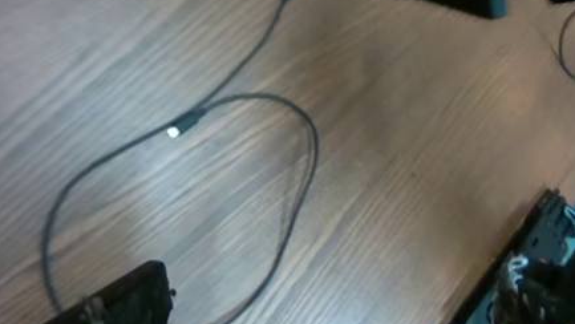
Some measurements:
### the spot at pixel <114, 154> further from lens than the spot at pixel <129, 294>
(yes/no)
Yes

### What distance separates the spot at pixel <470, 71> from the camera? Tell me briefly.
It's roughly 56 cm from the lens.

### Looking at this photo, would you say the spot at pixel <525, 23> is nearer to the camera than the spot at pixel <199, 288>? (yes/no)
No

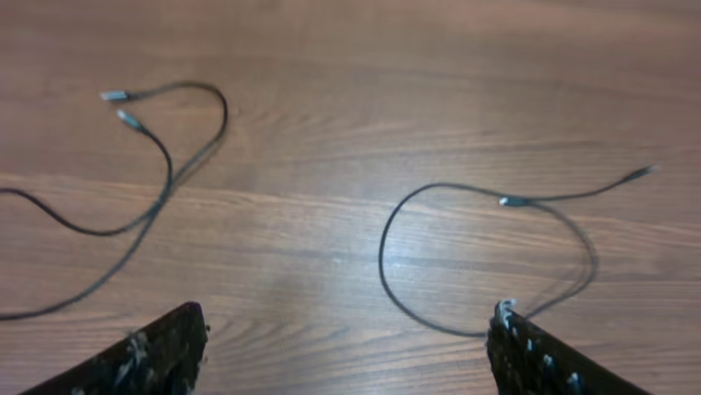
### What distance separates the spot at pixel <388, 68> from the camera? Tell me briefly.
It's roughly 54 cm from the lens.

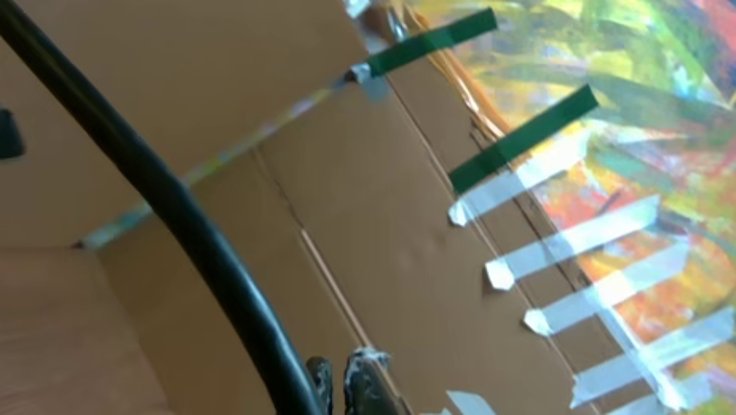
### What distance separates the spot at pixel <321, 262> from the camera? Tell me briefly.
It's roughly 106 cm from the lens.

